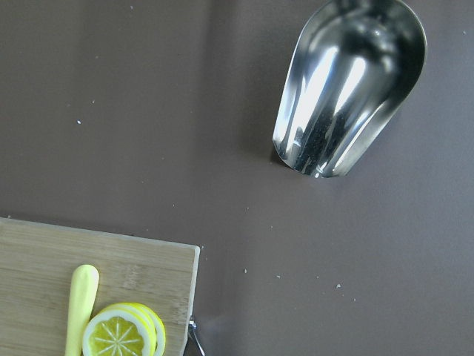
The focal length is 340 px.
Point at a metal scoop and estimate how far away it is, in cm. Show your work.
Location: (358, 61)
Endpoints: (290, 66), (401, 103)
Apparent size = sqrt((401 - 290)^2 + (103 - 66)^2) = 117 px
Actual size: about 9.2 cm
Distance = focal length * actual size / apparent size = 340 * 9.2 / 117 = 26.7 cm
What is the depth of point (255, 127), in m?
0.309
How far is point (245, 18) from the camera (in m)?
0.314
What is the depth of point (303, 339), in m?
0.297
